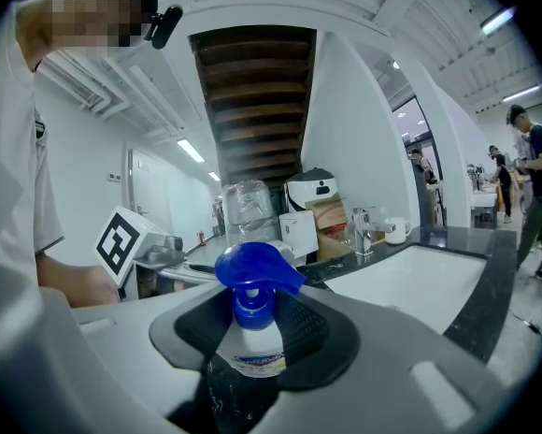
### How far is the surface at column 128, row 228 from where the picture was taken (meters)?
0.105

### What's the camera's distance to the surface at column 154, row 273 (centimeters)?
11.2

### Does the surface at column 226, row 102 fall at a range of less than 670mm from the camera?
no

